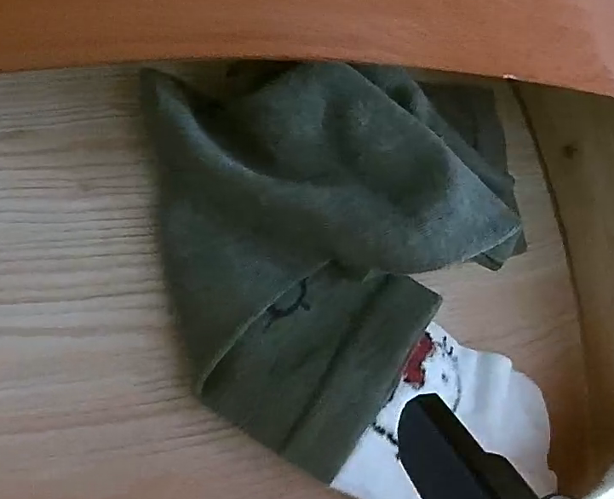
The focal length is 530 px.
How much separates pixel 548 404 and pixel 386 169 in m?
0.131

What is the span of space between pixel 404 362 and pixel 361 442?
0.030m

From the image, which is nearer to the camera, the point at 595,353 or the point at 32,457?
the point at 32,457

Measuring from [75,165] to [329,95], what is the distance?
85 millimetres

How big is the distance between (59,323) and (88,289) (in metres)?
0.014

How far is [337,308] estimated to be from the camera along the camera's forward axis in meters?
0.171

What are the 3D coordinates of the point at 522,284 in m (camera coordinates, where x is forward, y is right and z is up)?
(0.217, 0.096, -0.015)

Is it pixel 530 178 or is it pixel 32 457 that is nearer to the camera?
pixel 32 457

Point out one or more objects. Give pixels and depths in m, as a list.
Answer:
- grey-green garment (316, 243): 0.163 m
- underwear (495, 414): 0.193 m

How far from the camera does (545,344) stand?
0.215 meters

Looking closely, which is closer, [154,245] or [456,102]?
[154,245]

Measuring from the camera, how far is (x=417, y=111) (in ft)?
0.573

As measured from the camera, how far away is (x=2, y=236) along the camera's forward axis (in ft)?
0.467

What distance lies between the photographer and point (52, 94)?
159 mm

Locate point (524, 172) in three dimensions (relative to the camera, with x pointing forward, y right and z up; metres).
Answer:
(0.236, 0.107, 0.036)

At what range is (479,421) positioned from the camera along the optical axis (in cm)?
18.9

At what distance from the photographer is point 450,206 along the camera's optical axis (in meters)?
0.164

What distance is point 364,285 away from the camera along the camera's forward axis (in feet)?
0.587
